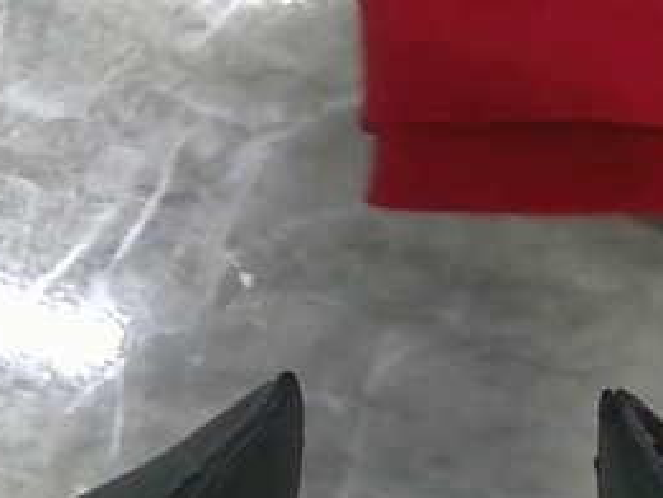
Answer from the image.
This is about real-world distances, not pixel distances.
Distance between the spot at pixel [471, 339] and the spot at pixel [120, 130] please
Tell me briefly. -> About 0.078 m.
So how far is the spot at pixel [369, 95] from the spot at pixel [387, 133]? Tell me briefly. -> ~0.008 m
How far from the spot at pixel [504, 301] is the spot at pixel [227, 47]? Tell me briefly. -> approx 0.072 m
